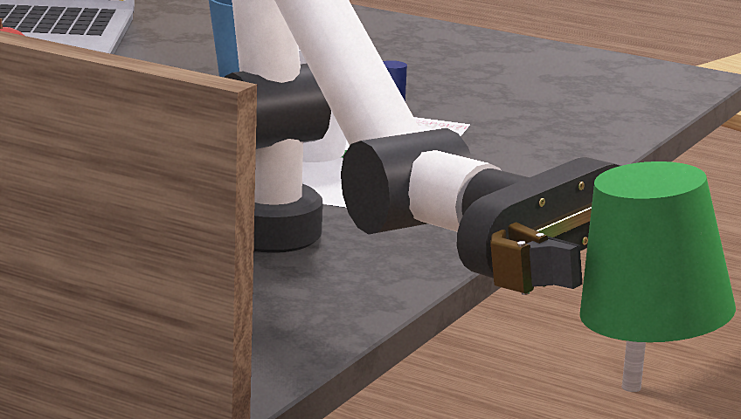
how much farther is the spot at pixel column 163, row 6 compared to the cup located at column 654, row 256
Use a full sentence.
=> From the camera, the spot at pixel column 163, row 6 is more distant than the cup located at column 654, row 256 by 1.11 m.
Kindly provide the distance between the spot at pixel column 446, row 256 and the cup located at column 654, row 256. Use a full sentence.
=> The spot at pixel column 446, row 256 and the cup located at column 654, row 256 are 0.43 m apart.
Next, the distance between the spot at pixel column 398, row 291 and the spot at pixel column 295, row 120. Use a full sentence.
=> The distance separating the spot at pixel column 398, row 291 and the spot at pixel column 295, row 120 is roughly 0.15 m.
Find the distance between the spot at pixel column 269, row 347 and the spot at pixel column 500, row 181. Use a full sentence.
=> The segment joining the spot at pixel column 269, row 347 and the spot at pixel column 500, row 181 has a length of 0.23 m.
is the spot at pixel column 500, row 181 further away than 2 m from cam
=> Nope
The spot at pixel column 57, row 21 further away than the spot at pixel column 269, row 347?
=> Yep
